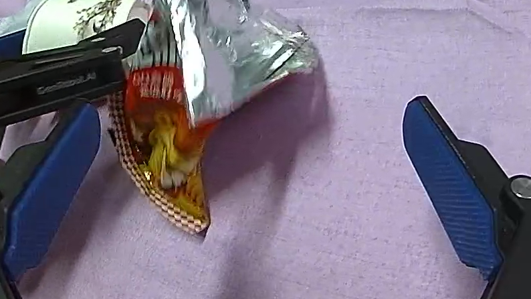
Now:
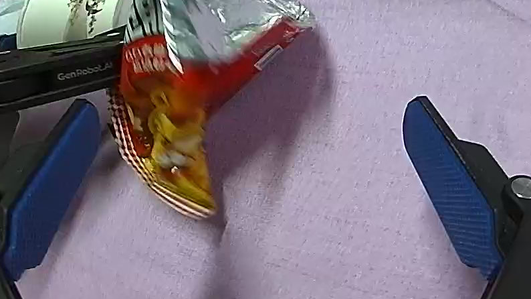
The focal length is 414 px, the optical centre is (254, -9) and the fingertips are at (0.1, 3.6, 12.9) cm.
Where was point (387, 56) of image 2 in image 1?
[376, 72]
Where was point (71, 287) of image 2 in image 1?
[74, 298]
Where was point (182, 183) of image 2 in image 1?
[181, 199]
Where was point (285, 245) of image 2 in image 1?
[278, 255]
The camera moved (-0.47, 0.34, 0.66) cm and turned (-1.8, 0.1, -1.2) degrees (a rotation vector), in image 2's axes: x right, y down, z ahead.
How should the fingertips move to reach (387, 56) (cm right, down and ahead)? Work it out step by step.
Same point in image 1: (376, 72)
Lens distortion: too large to triangulate
Depth by eye: about 17.6 cm
Right of the camera: about 5.9 cm
Down from the camera: about 2.9 cm
From the fingertips = (right, down, depth) - fingertips = (5.9, 2.9, 17.6) - (0.1, 3.6, 12.9) = (5.8, -0.7, 4.7) cm
Between the fingers? no
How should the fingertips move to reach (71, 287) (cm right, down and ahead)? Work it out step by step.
Same point in image 1: (74, 298)
Lens distortion: too large to triangulate
Depth by eye: about 14.9 cm
Right of the camera: about -8.9 cm
Down from the camera: about 14.5 cm
From the fingertips = (right, down, depth) - fingertips = (-8.9, 14.5, 14.9) - (0.1, 3.6, 12.9) = (-9.0, 10.9, 2.0) cm
Between the fingers? no
